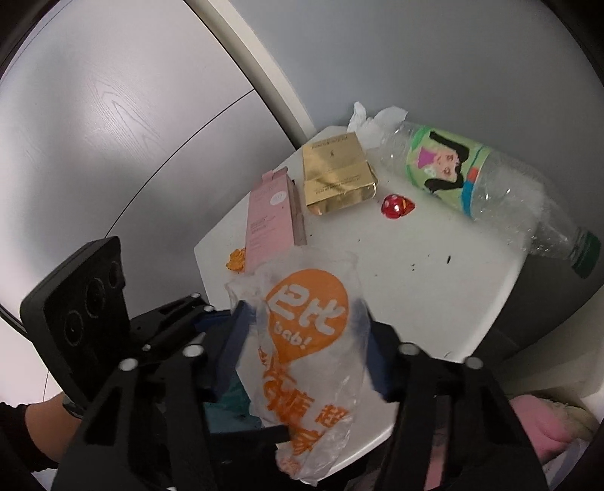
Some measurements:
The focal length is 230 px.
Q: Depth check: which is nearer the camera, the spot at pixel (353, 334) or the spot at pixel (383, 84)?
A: spot at pixel (353, 334)
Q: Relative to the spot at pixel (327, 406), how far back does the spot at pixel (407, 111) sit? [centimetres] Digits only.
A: 15.4
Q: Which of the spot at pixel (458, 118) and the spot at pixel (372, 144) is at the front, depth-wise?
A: spot at pixel (458, 118)
